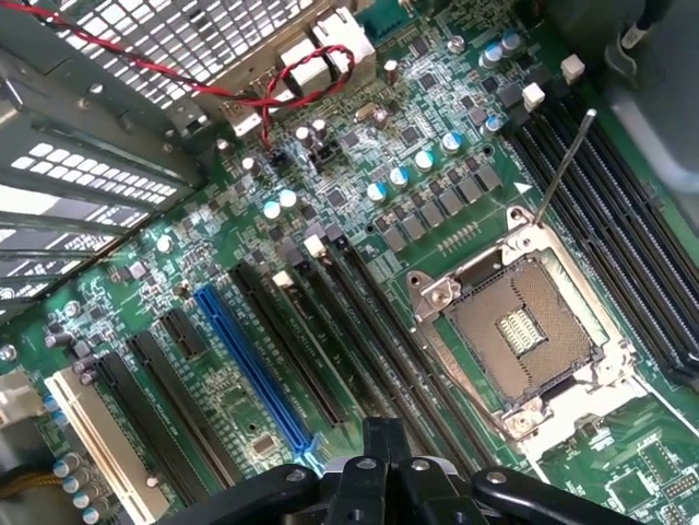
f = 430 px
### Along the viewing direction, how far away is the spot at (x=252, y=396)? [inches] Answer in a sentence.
The z-distance from the camera to the spot at (x=252, y=396) is 8.4 inches.

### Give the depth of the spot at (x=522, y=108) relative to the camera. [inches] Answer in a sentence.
Looking through the camera, the spot at (x=522, y=108) is about 7.2 inches away.

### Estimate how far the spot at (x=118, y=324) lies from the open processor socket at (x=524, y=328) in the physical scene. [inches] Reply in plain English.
Straight-line distance, the open processor socket at (x=524, y=328) to the spot at (x=118, y=324): 7.9 inches.

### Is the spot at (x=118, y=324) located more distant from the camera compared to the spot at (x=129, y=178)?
yes

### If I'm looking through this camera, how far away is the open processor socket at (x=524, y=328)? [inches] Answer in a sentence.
Relative to the camera, the open processor socket at (x=524, y=328) sits at a depth of 8.0 inches.

